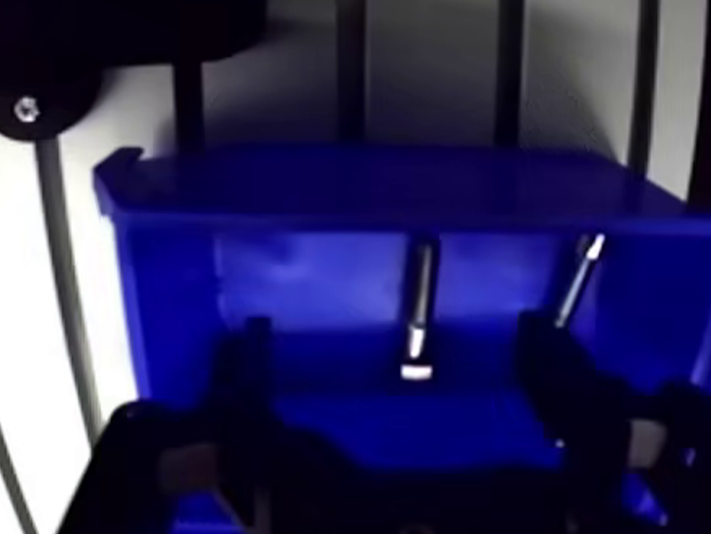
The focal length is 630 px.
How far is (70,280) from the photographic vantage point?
21.0cm

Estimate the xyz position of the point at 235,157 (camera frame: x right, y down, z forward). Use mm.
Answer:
(-34, -32, 176)

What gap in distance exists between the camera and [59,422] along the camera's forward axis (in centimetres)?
22.9

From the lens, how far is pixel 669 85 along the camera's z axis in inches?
7.48

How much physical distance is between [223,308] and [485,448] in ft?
0.33

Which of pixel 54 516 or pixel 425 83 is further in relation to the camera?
pixel 54 516

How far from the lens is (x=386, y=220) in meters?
0.13

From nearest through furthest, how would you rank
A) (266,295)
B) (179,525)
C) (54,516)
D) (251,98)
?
(179,525) < (251,98) < (266,295) < (54,516)

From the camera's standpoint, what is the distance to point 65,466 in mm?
238

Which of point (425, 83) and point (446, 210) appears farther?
point (425, 83)

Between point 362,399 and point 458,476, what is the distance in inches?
4.33

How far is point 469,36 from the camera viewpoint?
0.18 m

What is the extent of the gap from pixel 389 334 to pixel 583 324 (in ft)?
0.23

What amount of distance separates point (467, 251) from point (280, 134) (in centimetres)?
7.2

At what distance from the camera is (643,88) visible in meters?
0.20

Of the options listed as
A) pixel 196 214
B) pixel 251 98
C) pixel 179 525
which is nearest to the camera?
pixel 196 214

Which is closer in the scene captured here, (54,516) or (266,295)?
(266,295)

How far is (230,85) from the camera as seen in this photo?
183mm

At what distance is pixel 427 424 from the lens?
0.21 metres

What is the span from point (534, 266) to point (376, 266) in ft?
0.18

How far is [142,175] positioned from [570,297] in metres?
0.14

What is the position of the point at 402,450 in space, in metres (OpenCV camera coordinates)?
(0.016, 0.059, 0.196)

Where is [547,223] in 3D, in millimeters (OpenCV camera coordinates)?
(42, -9, 131)
